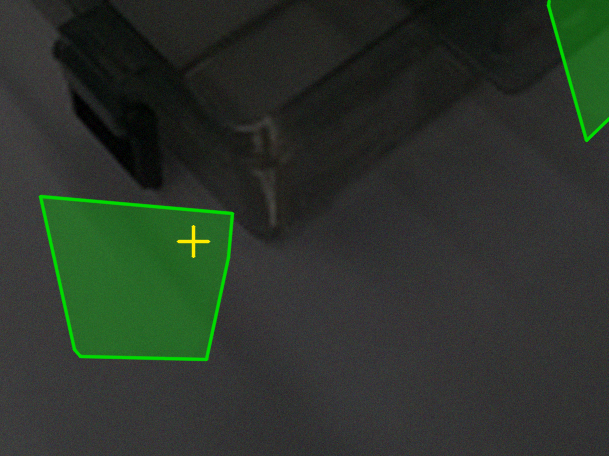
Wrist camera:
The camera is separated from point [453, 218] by 19.8 centimetres.
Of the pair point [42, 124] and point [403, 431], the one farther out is point [42, 124].
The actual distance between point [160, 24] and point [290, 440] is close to 8.7 centimetres.
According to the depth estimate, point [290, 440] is 17.8 centimetres from the camera.
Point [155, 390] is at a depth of 18.4 centimetres.
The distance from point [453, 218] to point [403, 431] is 4.5 centimetres.
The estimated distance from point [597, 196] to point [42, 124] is 11.9 centimetres.
